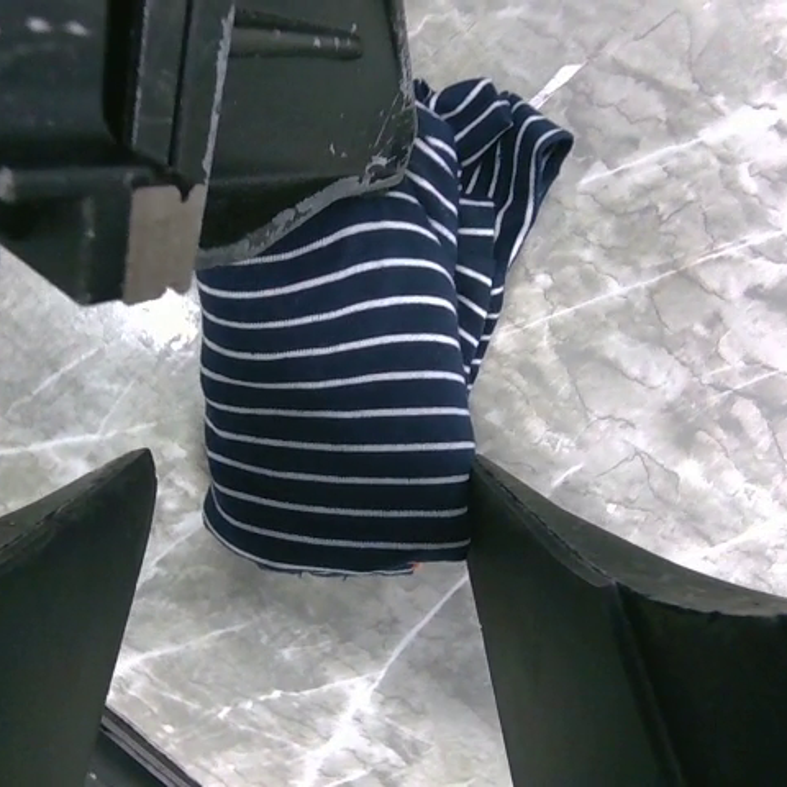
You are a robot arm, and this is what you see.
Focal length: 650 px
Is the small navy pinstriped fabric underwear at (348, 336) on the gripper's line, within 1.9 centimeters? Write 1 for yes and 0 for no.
0
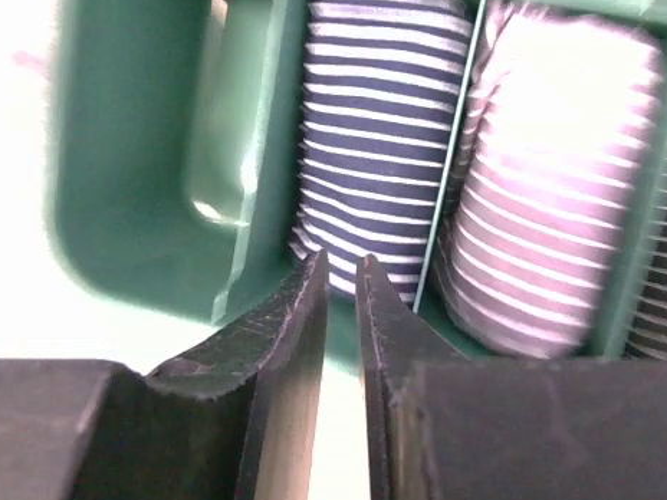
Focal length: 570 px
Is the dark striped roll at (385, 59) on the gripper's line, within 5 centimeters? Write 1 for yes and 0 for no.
1
